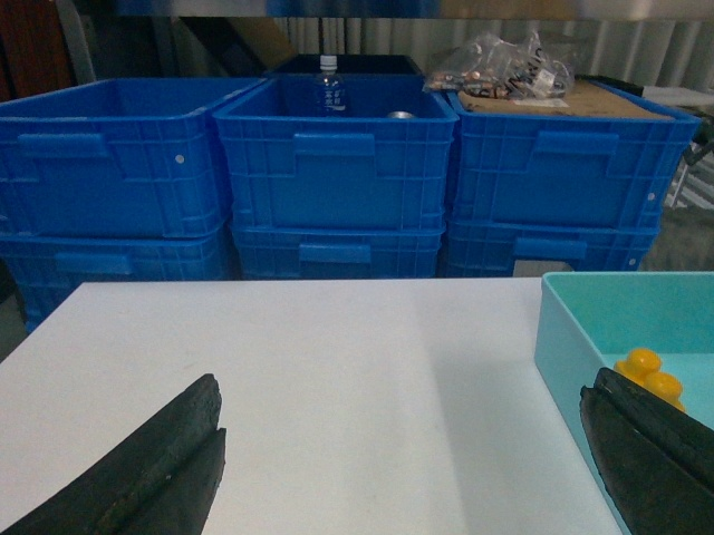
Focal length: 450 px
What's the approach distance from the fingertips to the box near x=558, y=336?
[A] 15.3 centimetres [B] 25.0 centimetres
B
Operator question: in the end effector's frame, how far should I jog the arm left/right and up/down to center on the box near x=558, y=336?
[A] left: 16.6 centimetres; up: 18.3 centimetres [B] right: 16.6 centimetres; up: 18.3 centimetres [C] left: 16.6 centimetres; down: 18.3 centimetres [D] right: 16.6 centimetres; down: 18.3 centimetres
D
